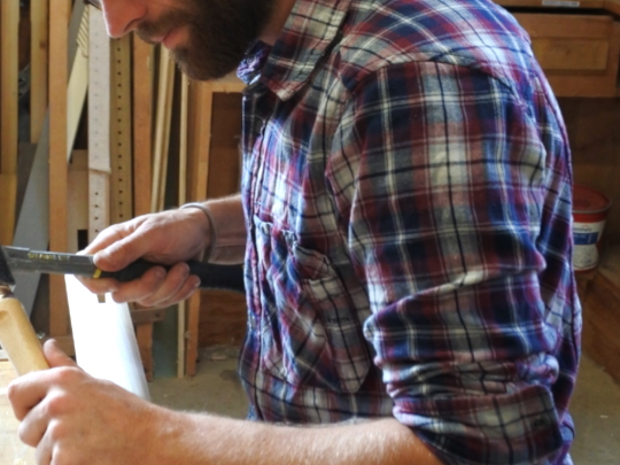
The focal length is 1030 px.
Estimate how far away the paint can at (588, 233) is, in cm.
343.4
